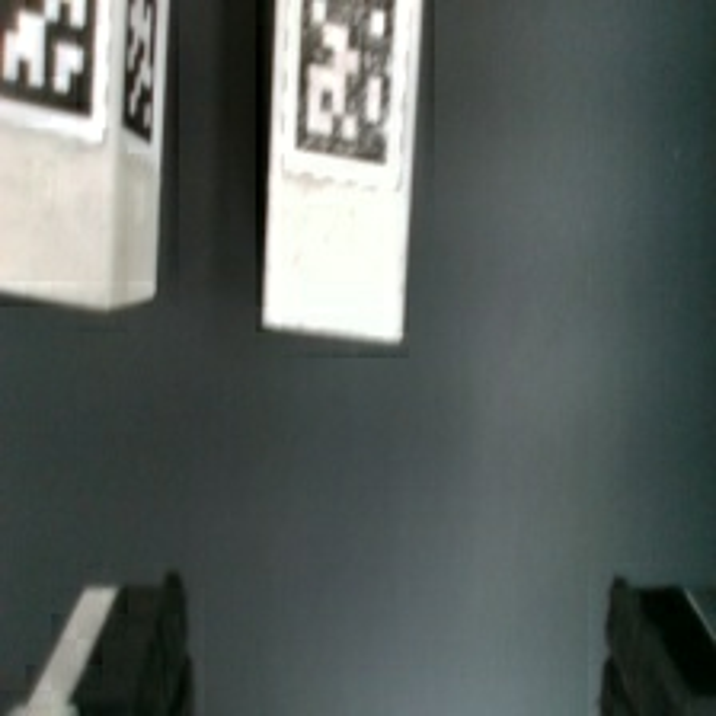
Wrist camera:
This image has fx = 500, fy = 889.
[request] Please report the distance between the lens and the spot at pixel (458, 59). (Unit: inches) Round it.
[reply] 5 inches
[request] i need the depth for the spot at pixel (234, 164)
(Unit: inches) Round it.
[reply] 5 inches
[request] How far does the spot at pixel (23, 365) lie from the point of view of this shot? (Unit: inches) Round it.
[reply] 5 inches
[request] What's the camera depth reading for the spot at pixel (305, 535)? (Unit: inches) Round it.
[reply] 5 inches
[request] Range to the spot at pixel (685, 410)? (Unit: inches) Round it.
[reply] 6 inches
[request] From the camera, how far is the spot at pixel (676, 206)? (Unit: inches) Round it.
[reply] 6 inches
